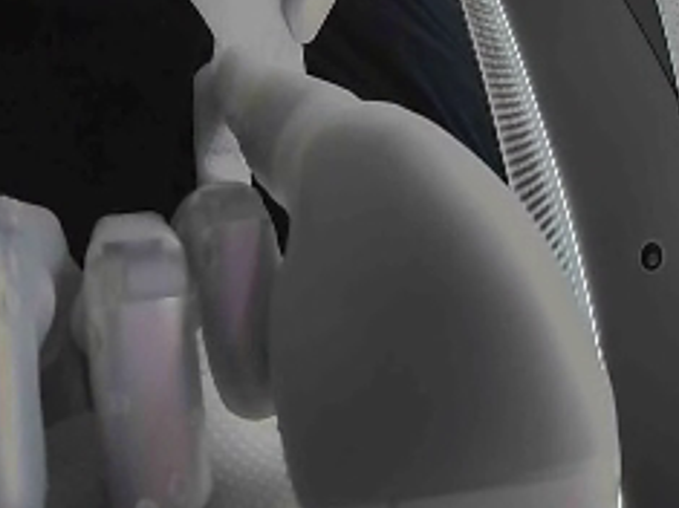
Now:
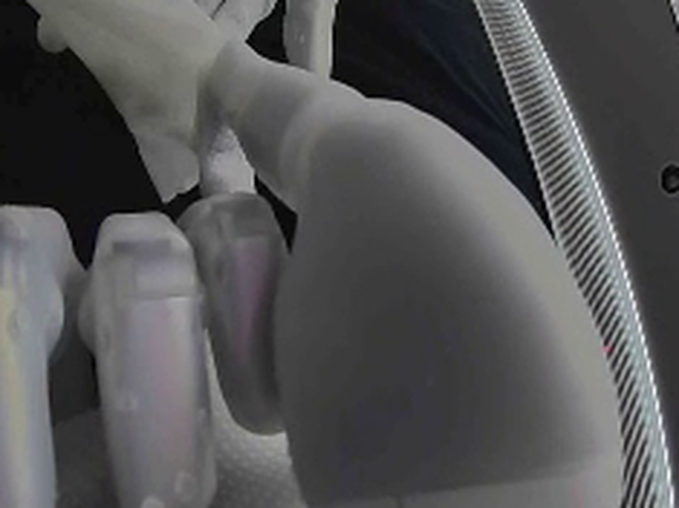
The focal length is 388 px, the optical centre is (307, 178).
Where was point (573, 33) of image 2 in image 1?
[569, 100]
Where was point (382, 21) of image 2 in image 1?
[385, 55]
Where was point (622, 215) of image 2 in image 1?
[599, 285]
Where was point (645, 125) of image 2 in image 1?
[631, 201]
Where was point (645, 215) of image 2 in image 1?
[622, 288]
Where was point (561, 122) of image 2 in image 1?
[549, 185]
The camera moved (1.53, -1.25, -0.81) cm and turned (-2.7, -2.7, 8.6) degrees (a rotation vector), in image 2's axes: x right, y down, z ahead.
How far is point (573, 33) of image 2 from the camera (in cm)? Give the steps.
Same point in image 1: (569, 100)
Lens distortion: too large to triangulate
Depth by eye ≈ 135.6 cm
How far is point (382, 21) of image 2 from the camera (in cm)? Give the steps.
Same point in image 1: (385, 55)
Lens distortion: too large to triangulate
Depth by eye ≈ 135.6 cm
